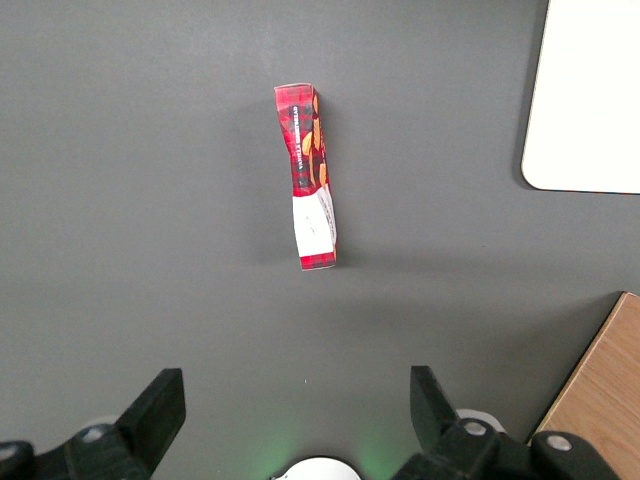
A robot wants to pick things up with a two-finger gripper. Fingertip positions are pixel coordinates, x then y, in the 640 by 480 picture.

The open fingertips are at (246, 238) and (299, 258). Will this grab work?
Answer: No

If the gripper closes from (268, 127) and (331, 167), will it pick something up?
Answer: Yes

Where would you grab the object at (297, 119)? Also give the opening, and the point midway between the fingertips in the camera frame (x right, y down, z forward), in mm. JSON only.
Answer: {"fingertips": [[280, 182], [332, 183]], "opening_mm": 64, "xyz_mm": [-20, -76, 478]}

